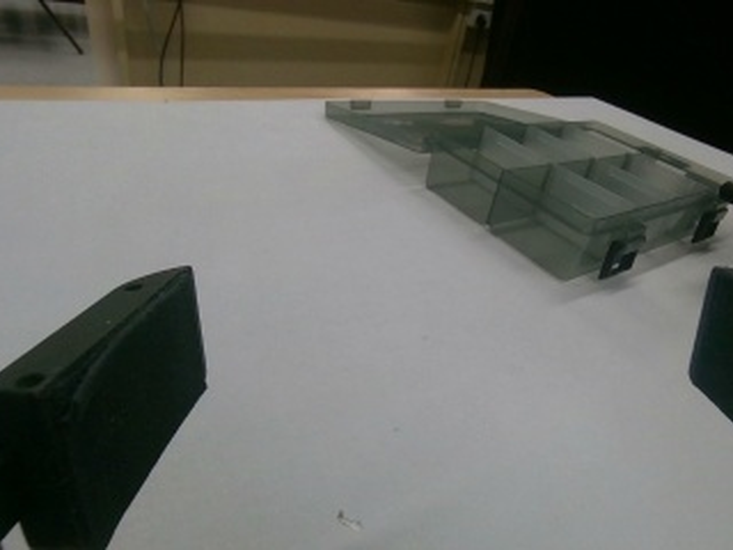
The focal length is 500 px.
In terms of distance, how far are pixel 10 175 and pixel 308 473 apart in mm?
237

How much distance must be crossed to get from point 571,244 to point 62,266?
0.801 ft

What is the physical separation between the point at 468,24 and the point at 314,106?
5.412 ft

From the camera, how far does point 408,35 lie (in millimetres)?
1790

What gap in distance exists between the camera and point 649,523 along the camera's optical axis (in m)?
0.157

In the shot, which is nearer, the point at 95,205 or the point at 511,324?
the point at 511,324

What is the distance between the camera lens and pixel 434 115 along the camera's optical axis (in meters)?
0.492

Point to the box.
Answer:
(550, 189)

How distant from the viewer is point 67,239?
0.773ft

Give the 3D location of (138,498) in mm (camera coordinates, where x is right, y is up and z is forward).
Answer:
(-63, -62, 142)

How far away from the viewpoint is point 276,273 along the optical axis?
239 millimetres

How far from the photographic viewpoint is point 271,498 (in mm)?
147

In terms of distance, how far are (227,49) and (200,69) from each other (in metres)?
0.104

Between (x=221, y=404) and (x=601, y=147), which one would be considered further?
(x=601, y=147)

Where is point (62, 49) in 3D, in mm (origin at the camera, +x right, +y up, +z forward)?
(-1629, 1215, 2750)

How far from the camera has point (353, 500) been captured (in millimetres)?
150

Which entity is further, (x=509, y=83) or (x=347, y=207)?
(x=509, y=83)

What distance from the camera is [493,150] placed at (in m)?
0.346
